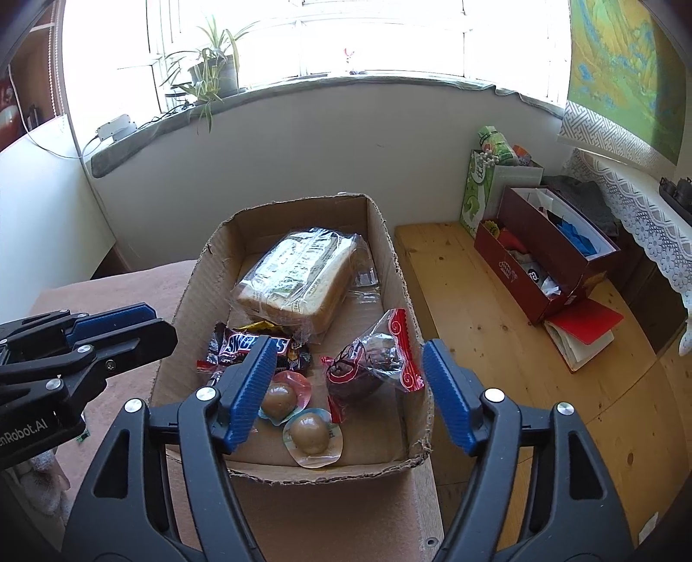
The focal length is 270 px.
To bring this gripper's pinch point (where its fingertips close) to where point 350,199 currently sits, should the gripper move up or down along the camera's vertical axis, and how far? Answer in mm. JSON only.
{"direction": "up", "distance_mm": 117}

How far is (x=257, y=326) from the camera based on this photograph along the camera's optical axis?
0.690 feet

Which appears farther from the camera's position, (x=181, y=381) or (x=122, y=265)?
(x=122, y=265)

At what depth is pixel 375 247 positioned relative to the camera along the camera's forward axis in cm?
26.9

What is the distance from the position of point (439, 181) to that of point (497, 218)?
19.3 cm

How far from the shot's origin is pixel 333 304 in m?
0.223

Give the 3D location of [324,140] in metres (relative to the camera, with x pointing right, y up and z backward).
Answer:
(-0.057, 0.322, -0.591)

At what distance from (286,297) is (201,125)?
0.578 m

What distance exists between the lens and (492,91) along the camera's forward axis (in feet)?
1.665

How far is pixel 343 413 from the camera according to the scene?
165 millimetres

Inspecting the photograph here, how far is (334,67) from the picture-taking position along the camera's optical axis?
0.996 metres

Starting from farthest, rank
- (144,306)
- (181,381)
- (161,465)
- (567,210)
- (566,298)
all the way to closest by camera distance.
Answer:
(567,210) > (566,298) > (181,381) > (144,306) > (161,465)

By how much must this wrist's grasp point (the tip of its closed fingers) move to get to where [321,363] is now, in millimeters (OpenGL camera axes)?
(-22, -36, -76)

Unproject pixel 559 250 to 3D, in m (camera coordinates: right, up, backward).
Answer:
(0.447, 0.047, -0.432)

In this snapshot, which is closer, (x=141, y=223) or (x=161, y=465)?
(x=161, y=465)

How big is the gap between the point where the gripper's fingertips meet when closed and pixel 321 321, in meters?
0.082

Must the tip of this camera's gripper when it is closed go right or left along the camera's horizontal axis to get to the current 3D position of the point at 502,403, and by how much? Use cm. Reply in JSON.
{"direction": "right", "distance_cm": 4.9}

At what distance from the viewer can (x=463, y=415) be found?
0.231 ft

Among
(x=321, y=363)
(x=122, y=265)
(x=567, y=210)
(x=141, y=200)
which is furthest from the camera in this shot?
(x=122, y=265)

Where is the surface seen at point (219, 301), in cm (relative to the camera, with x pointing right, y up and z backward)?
(-12.5, -2.8, -24.0)

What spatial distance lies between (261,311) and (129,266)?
0.904 metres

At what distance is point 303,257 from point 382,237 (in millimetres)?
73

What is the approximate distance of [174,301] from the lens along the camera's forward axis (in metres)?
0.273

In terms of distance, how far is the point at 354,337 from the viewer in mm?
222

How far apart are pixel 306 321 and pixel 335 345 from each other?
3.7 centimetres

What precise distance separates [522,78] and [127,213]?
2048 millimetres

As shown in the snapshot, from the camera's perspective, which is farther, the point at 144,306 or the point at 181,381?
the point at 181,381
